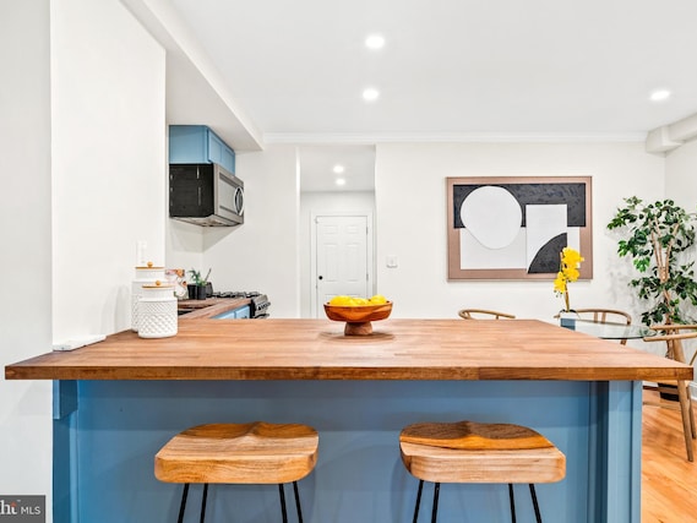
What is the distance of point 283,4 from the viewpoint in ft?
6.89

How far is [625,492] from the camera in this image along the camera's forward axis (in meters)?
1.31

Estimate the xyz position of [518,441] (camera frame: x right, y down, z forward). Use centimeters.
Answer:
(46, 49, 119)

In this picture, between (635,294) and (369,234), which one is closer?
(635,294)

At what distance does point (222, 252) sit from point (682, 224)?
4.17 metres

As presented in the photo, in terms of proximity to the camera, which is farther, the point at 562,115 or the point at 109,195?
the point at 562,115

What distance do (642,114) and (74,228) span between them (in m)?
4.15

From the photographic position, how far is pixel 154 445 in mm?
1431

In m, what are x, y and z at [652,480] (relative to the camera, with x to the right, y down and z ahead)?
(1.68, 1.21, 2.40)

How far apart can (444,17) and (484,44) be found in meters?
0.40

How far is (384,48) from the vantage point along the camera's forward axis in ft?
8.23

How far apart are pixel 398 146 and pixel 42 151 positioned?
3.27 m

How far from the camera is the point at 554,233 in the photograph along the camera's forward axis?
13.7ft

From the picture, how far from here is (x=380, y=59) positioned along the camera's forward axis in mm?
2645

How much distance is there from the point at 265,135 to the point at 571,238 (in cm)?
311

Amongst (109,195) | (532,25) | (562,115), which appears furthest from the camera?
(562,115)

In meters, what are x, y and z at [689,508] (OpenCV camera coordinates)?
(1.67, 1.21, 2.13)

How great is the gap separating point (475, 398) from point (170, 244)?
293 cm

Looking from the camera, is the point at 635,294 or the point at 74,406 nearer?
the point at 74,406

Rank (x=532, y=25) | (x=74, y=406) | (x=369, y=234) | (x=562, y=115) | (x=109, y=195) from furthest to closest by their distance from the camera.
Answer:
(x=369, y=234) → (x=562, y=115) → (x=532, y=25) → (x=109, y=195) → (x=74, y=406)

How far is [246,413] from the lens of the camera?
1.45m

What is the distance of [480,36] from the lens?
2.37 meters

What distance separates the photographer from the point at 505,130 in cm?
405
